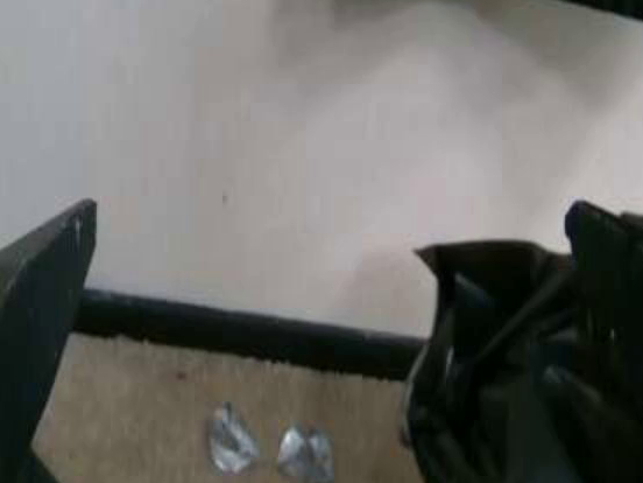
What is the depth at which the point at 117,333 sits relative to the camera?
619mm

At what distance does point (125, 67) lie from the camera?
18.55 inches

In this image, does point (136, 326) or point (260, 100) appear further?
point (136, 326)

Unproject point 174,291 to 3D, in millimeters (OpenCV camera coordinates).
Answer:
(-159, 40, 606)

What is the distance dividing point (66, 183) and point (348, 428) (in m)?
0.348

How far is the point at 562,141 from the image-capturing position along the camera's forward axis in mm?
525

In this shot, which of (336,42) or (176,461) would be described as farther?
(176,461)

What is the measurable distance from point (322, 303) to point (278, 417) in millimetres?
102

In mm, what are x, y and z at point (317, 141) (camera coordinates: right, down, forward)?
(-5, -68, 516)

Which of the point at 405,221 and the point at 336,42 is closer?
the point at 336,42

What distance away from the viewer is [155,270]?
1.935 feet

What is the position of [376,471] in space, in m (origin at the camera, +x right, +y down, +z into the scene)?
(0.056, 0.179, 0.608)

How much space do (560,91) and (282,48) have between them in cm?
24.0

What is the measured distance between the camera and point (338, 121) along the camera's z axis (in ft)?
1.661

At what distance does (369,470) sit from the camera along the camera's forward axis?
0.608 meters

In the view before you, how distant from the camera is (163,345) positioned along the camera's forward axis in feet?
2.071

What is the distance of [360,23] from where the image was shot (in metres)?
0.461

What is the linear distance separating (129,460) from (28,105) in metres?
0.270

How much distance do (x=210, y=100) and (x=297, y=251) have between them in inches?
6.05

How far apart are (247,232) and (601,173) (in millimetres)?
336

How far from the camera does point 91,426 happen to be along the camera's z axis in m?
0.561
